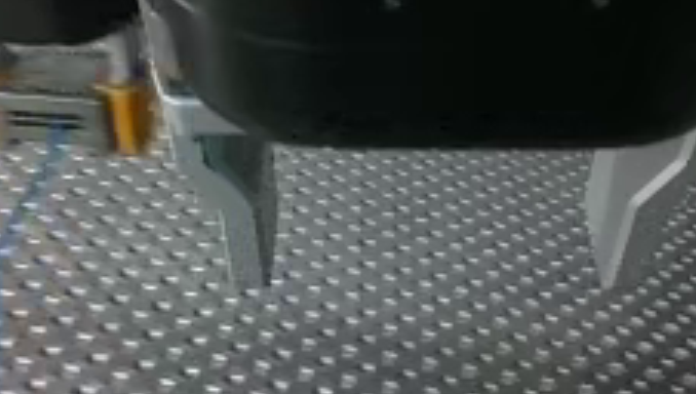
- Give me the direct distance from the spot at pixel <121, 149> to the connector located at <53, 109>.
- 1.1 inches
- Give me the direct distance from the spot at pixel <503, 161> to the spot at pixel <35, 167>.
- 11.9 inches
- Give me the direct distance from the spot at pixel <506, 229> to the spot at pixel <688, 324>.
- 4.6 inches
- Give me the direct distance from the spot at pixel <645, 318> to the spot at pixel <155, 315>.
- 10.5 inches
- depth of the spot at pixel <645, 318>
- 20.5 inches
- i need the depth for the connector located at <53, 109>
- 13.5 inches
